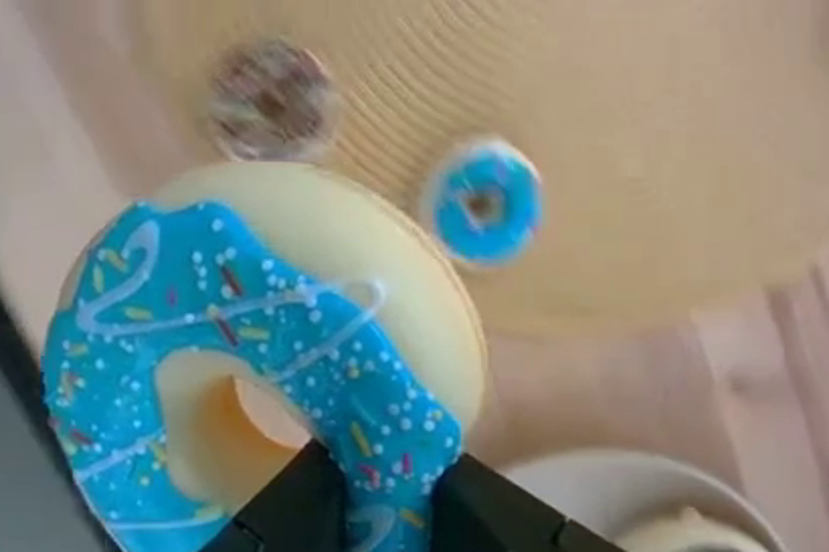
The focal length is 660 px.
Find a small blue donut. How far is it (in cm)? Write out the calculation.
Position in the image: (482, 199)
Endpoints: (442, 161), (527, 246)
Apparent size = √((527 - 442)² + (246 - 161)²) = 120 px
Real size ≈ 4.8 cm
Depth = focal length × real size / apparent size = 660 × 4.8 / 120 = 26.4 cm
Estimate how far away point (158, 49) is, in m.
0.26
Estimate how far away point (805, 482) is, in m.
0.30
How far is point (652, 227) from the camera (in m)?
0.27
